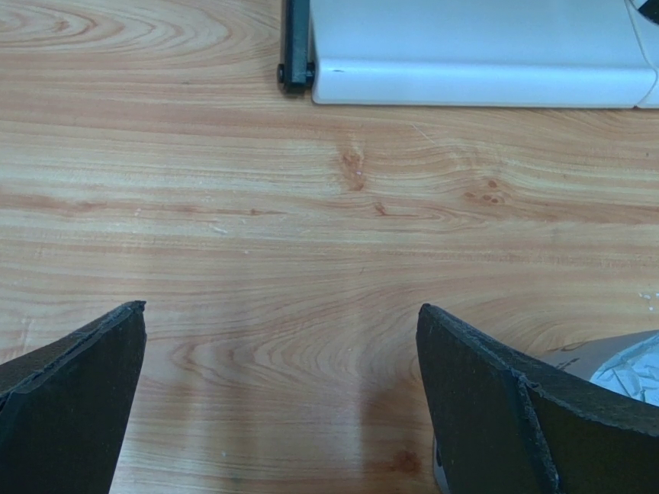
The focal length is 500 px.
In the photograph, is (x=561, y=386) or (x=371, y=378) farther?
(x=371, y=378)

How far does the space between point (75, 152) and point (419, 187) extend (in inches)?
8.13

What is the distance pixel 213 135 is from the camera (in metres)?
0.295

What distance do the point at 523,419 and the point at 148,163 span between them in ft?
0.817

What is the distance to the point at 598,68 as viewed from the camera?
340 mm

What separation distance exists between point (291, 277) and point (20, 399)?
0.207 metres

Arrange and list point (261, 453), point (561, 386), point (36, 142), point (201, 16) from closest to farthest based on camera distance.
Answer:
point (561, 386), point (261, 453), point (36, 142), point (201, 16)

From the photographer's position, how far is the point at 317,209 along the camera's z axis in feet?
0.967

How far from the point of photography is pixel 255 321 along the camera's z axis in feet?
0.871

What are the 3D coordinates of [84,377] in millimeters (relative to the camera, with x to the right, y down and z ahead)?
(-50, 27, 96)

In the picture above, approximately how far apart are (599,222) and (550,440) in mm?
294

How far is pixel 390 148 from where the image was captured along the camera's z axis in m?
0.319

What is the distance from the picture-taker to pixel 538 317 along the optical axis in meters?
0.304

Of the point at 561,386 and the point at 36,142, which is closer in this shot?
the point at 561,386

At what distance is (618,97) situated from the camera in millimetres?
352

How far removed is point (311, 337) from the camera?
0.270 meters

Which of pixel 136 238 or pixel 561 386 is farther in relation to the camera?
pixel 136 238

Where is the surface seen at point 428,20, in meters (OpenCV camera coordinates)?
(0.062, -0.144, 0.324)

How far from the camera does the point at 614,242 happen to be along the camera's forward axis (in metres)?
0.334

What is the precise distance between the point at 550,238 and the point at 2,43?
35.9cm

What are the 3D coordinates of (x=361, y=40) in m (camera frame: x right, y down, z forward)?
(0.019, -0.126, 0.306)

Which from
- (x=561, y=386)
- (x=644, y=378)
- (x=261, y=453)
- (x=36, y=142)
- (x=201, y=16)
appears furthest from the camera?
(x=201, y=16)

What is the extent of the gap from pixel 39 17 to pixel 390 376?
30.4 cm
